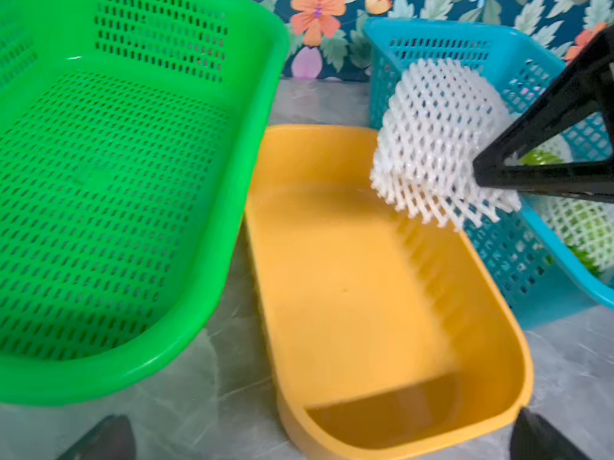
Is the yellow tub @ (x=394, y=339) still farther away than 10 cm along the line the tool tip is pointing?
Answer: Yes
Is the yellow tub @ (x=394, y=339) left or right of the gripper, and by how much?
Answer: 4.9 cm to the right, more or less.
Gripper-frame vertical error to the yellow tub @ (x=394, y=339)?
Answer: Go 13.4 cm down.
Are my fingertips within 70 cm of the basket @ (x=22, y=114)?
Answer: Yes
